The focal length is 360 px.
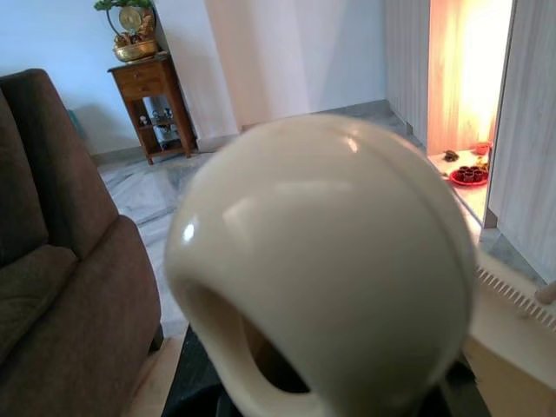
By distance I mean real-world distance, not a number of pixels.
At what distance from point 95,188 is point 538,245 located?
1.166 meters

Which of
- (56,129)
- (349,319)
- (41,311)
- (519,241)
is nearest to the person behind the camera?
(349,319)

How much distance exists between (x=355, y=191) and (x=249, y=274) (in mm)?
21

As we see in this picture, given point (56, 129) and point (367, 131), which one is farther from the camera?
point (56, 129)

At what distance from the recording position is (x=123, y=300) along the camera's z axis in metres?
0.842

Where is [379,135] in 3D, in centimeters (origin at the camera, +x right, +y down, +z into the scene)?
(1.8, -1.3, 6.3)

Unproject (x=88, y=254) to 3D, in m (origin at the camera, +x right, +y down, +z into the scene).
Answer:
(-0.438, 0.106, 0.801)

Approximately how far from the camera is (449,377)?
0.209 ft

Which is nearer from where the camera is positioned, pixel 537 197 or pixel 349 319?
pixel 349 319

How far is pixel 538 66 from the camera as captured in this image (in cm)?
84.9

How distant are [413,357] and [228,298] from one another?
32 millimetres

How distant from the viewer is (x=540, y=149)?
88.2cm

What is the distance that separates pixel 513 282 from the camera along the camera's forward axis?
0.388 meters

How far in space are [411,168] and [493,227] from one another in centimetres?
139.2

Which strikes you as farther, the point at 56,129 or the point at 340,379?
the point at 56,129

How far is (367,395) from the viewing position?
2.23 inches

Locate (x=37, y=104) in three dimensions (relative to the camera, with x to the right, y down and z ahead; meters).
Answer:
(-0.538, -0.229, 0.780)

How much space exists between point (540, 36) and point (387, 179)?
3.468ft

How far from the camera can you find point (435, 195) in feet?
0.200

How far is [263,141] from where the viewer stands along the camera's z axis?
58 millimetres

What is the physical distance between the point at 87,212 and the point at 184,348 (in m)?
0.860

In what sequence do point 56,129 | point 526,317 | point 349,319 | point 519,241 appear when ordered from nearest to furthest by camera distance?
point 349,319 → point 526,317 → point 56,129 → point 519,241

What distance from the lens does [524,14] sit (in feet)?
2.878
